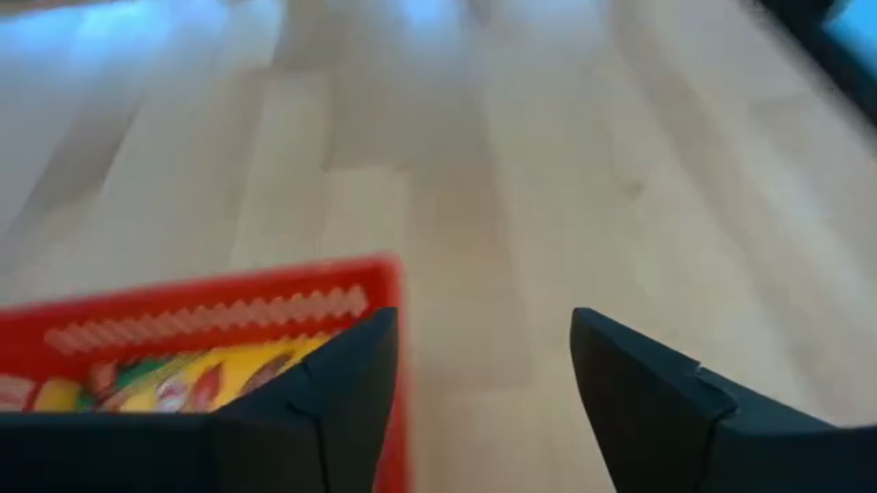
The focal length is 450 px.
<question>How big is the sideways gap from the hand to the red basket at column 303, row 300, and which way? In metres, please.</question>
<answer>left 0.059 m</answer>
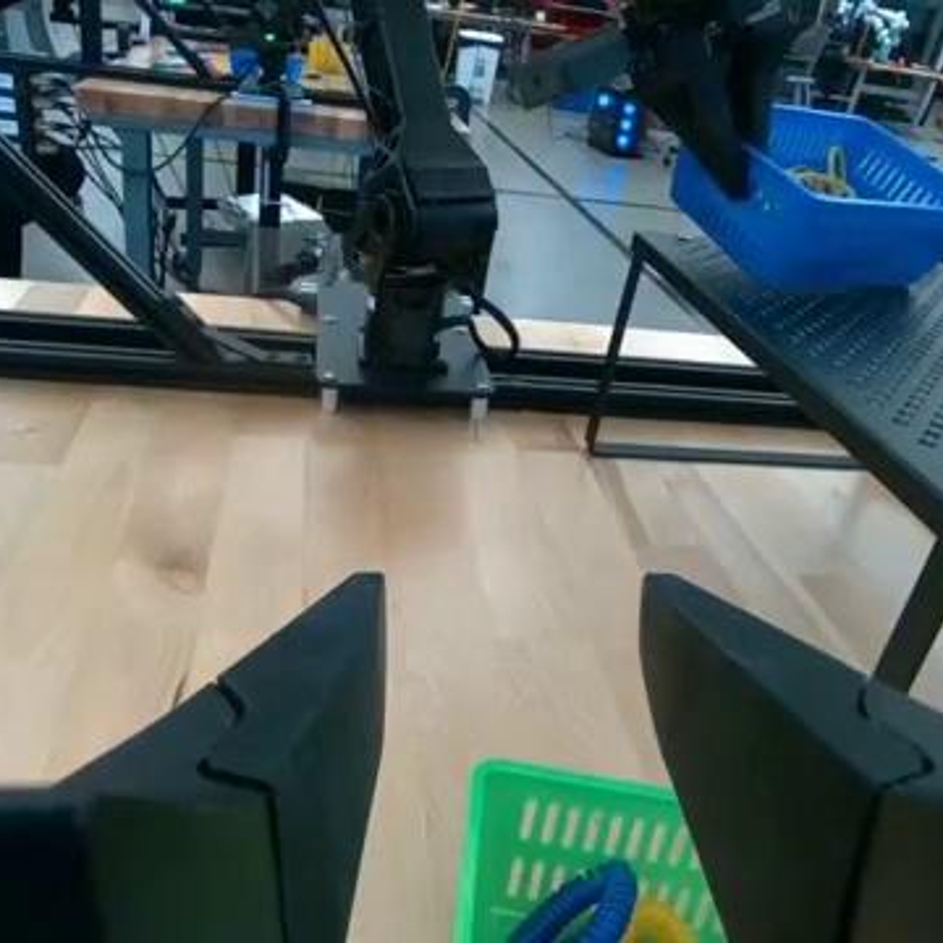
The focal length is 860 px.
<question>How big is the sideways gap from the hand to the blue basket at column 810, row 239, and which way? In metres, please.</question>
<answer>right 0.172 m</answer>
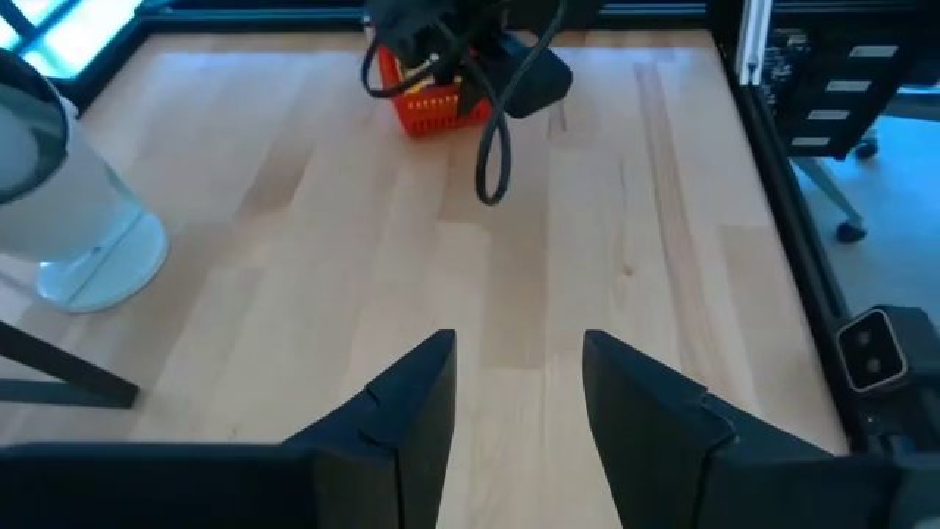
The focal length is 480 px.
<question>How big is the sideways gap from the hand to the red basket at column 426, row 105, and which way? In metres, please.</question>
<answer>left 0.056 m</answer>
